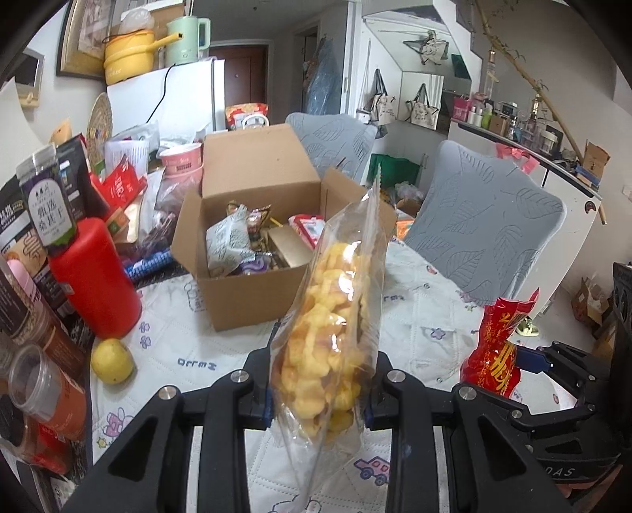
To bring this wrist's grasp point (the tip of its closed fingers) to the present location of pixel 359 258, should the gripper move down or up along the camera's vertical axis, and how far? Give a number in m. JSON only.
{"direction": "up", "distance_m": 0.038}

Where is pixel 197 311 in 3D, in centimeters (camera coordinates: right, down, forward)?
(-16.0, 6.0, 29.9)

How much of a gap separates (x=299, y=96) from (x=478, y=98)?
207.6cm

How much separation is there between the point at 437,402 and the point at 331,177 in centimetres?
41.2

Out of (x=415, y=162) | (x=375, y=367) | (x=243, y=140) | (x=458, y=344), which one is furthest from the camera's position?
(x=415, y=162)

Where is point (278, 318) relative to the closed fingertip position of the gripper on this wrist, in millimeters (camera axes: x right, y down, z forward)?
(-46, 30, 169)

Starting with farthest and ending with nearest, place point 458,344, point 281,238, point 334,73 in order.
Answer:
point 334,73 > point 281,238 > point 458,344

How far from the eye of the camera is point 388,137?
198.5 cm

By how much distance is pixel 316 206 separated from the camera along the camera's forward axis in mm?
485

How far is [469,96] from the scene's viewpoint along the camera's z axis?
3.960ft

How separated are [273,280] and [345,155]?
0.551 meters

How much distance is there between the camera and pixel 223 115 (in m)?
0.821

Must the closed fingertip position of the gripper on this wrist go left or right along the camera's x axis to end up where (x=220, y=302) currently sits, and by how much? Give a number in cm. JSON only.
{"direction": "left", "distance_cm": 10.3}

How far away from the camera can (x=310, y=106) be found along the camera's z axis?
1.815 meters

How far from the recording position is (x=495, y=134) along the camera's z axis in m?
1.024

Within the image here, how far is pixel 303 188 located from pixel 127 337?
39.8 cm

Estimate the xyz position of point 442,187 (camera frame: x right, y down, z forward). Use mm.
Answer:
(384, -239, 629)

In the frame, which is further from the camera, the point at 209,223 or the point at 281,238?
the point at 209,223

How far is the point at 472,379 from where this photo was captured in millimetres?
118

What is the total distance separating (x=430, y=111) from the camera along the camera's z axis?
1903 millimetres

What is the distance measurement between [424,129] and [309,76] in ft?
3.854

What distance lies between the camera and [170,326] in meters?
0.276

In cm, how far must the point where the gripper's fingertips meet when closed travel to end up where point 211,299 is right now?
15.9

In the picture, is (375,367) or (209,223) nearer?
(375,367)

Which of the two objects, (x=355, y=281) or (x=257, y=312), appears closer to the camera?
(x=355, y=281)

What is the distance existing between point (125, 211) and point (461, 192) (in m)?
0.834

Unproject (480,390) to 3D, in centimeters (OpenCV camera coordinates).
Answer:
(5.9, 4.4, 6.3)
